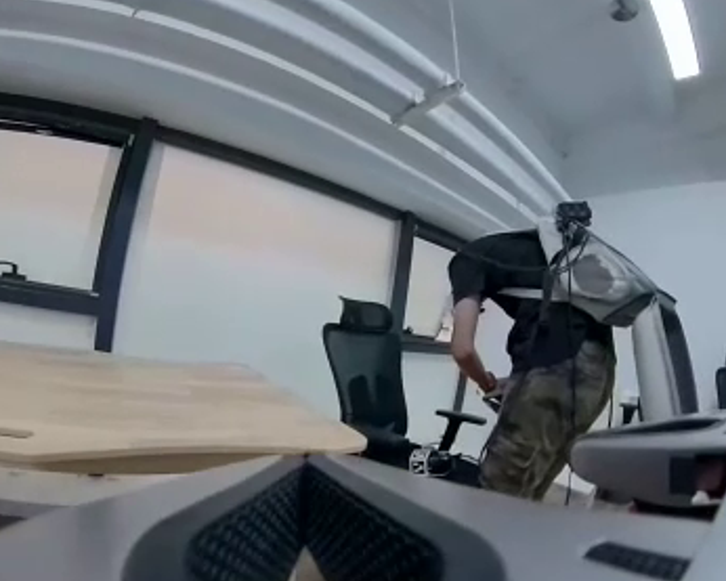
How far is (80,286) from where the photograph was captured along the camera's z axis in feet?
3.266

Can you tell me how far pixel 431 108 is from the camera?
1280 millimetres

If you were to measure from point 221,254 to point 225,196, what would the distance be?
29.9cm

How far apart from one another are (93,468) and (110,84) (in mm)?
1396

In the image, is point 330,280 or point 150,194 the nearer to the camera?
point 150,194

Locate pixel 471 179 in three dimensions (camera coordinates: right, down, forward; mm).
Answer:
(684, -688, 1927)

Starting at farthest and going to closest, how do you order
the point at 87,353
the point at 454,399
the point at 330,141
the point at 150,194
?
the point at 454,399 > the point at 330,141 > the point at 150,194 > the point at 87,353

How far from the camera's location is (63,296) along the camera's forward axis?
93.1 cm

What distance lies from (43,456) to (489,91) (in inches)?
124.76

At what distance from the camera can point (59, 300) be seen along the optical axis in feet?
3.022

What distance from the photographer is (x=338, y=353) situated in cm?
133.2

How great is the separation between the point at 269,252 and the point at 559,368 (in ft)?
4.373

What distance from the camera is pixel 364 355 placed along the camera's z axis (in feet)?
4.687

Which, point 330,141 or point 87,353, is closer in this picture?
point 87,353

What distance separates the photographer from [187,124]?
48.03 inches

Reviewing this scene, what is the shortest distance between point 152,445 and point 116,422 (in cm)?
9.4

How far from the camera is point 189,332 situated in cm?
131.5

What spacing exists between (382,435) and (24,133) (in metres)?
1.866

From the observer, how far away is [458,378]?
257.5cm

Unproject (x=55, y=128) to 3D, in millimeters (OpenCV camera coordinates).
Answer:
(-1271, -726, 875)

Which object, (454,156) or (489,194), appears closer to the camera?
(454,156)

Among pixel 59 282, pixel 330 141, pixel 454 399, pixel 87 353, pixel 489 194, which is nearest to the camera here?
pixel 87 353

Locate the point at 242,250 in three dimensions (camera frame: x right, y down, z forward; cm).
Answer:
(-59.3, -20.4, 148.0)
